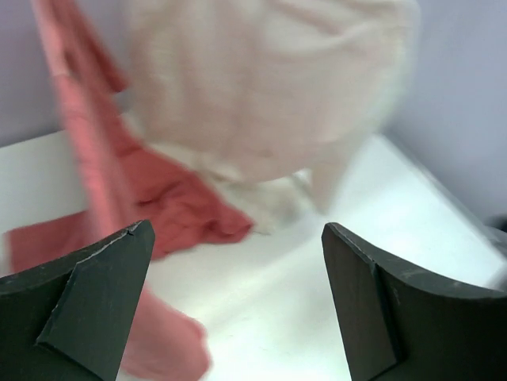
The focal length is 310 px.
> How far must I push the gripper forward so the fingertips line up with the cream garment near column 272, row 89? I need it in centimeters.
Roughly 30.9 centimeters
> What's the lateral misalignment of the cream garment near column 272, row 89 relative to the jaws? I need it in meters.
0.038 meters right
